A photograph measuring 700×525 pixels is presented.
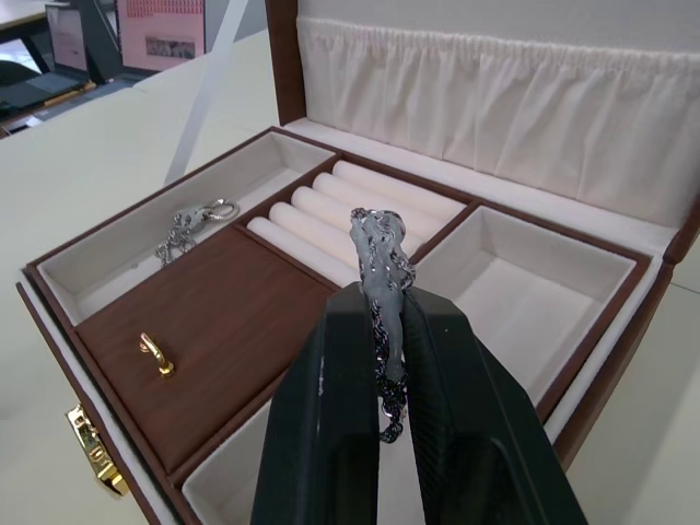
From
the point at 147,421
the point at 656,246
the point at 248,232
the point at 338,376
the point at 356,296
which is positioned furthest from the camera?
the point at 248,232

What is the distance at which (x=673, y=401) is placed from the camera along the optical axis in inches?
6.68

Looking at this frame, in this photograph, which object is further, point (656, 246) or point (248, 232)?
point (248, 232)

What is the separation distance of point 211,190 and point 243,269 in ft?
0.327

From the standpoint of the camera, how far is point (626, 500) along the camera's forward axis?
14.7cm

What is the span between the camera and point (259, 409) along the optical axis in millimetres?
127

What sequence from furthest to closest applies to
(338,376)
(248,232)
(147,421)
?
(248,232)
(147,421)
(338,376)

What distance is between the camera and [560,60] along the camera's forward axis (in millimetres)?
160

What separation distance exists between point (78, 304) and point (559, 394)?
0.215 m

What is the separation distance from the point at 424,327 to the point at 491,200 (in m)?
0.129

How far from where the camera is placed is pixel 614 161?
0.161 meters

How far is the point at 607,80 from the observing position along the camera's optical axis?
15.2 cm

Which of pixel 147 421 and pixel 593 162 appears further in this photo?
pixel 593 162

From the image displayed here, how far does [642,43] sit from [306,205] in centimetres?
14.4

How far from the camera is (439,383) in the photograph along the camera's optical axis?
0.063 metres

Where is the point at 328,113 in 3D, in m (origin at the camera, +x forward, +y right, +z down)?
(0.267, -0.012, -0.093)

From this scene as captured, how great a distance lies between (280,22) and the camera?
250 millimetres

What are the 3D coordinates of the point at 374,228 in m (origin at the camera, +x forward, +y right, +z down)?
(0.098, 0.006, -0.008)

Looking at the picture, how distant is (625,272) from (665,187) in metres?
0.035

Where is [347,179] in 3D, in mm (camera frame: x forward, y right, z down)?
(218, 0, -42)

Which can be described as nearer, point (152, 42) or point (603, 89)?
point (603, 89)

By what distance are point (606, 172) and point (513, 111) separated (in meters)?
0.045

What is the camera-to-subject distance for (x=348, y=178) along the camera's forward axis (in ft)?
0.712
